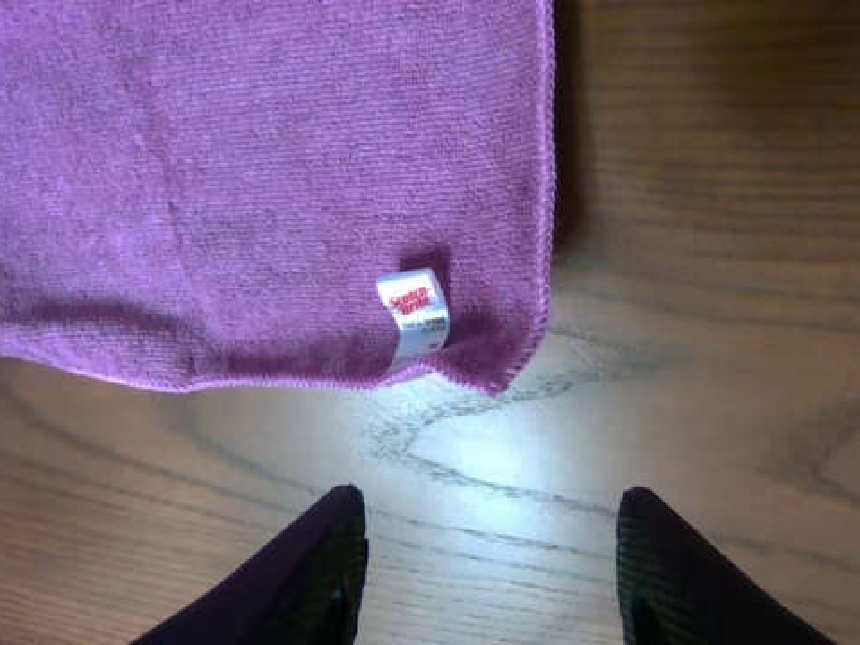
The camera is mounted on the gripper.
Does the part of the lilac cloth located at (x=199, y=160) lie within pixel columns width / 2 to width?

no

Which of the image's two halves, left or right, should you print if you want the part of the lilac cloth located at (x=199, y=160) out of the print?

right

